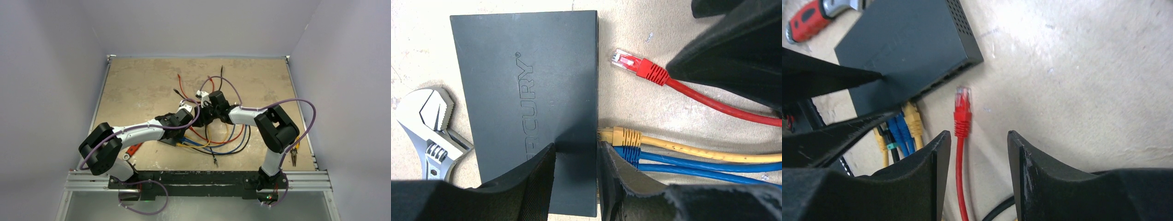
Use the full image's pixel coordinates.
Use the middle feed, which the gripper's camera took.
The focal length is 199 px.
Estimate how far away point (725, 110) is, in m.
0.143
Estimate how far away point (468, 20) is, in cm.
12.6
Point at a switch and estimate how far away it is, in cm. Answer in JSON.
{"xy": [525, 92], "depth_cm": 13.8}
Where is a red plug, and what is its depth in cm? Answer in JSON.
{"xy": [630, 62], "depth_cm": 14.6}
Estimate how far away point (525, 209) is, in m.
0.069
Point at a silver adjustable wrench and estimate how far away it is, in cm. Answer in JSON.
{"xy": [423, 124], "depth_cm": 16.9}
